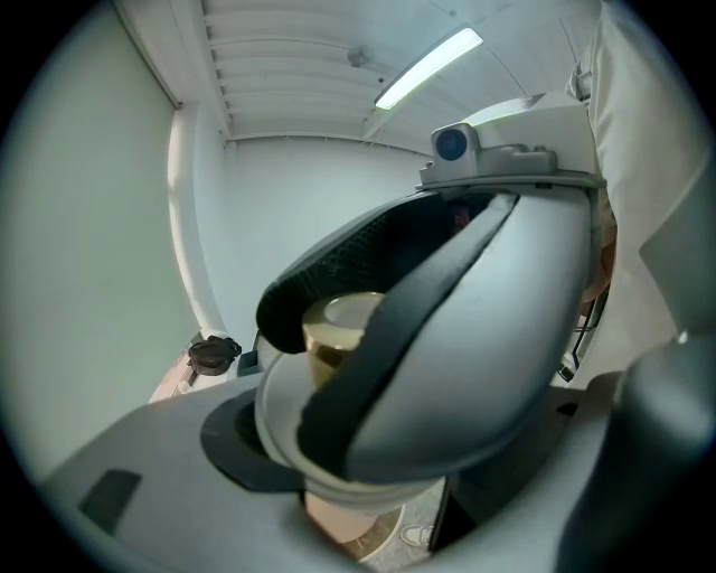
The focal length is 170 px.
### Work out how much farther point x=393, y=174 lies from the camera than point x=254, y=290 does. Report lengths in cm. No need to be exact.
60

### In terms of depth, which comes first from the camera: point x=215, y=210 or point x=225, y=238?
point x=215, y=210

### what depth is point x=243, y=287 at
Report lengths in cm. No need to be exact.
213

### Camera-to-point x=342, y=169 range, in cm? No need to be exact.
244

